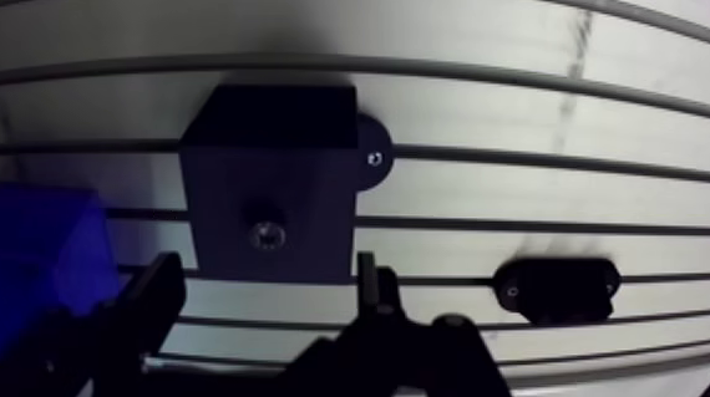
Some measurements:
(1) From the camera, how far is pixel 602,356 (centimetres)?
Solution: 39.7 centimetres
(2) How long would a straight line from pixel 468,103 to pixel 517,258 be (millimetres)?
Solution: 124 millimetres
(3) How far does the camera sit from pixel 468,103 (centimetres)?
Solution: 25.2 centimetres
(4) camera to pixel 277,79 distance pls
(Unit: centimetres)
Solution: 24.1 centimetres
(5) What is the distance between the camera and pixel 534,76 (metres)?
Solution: 0.249 metres
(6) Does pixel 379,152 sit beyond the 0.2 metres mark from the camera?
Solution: Yes
